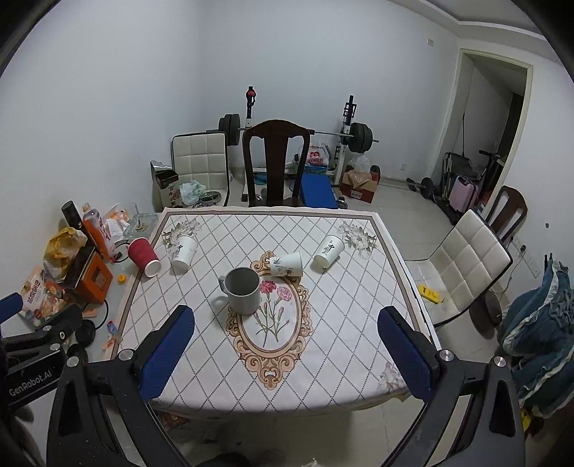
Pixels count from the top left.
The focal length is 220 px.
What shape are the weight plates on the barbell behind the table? The weight plates are round, like discs.
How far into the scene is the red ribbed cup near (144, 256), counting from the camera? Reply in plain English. The red ribbed cup near (144, 256) has a depth from the camera of 55.1 centimeters.
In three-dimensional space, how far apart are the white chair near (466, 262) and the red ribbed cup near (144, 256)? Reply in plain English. distance from the white chair near (466, 262) to the red ribbed cup near (144, 256) is roughly 136.7 centimeters
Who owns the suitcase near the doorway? The photo can't show who owns the suitcase, so I can't tell.
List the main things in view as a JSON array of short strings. ["table with a patterned cover", "red cup", "white cups", "metallic grey mug", "dark wooden chairs", "white chairs", "barbell on a rack", "cardboard box", "suitcase", "black gripper parts"]
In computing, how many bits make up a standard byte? Eight bits
